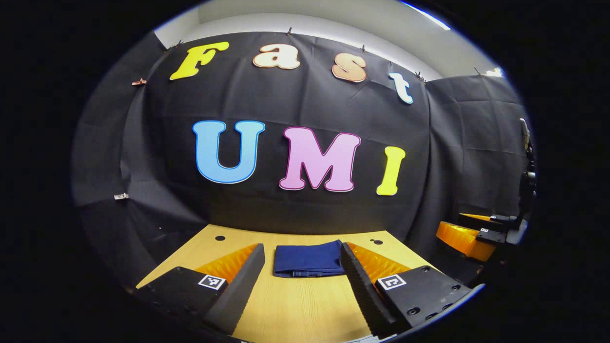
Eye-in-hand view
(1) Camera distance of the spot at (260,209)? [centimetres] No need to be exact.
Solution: About 73 cm.
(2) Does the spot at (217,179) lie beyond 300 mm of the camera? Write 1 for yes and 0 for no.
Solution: 1
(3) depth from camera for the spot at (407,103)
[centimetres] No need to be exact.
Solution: About 74 cm.
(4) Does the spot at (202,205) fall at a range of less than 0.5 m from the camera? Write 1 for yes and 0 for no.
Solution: 0
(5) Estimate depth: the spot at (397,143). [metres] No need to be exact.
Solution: About 0.75 m.
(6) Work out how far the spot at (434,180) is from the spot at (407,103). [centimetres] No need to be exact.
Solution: About 58 cm.
